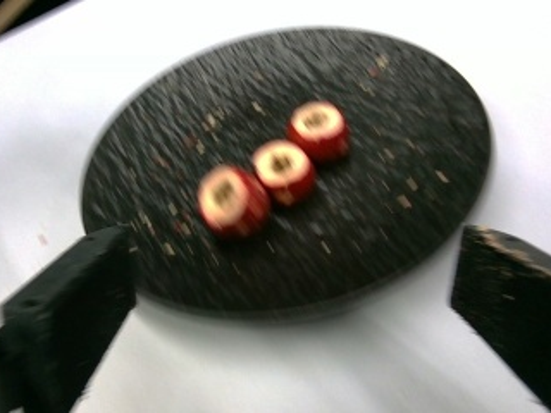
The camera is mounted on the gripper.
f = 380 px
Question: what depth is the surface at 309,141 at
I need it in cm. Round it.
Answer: 18 cm

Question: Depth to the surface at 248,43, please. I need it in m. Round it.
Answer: 0.26 m

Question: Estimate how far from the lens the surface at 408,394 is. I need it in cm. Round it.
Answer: 13 cm

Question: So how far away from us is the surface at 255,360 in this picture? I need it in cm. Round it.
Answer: 15 cm

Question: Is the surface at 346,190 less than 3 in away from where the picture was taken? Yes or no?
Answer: No

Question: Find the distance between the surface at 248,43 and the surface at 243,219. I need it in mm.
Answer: 154 mm

